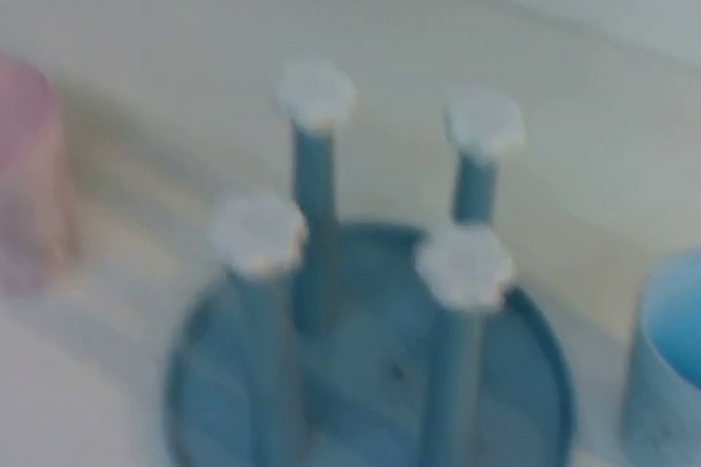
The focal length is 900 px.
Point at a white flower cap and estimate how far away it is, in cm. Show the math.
Position in the image: (463, 263)
Edge pixels: (433, 293), (503, 246)
Span in the image = sqrt((503 - 433)**2 + (293 - 246)**2) = 84 px
Physical span ~ 2.9 cm
Depth = focal length * physical span / span in the image = 900 * 2.9 / 84 = 31.1 cm
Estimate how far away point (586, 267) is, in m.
0.50
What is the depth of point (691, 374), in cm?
42.7
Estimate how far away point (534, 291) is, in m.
0.48
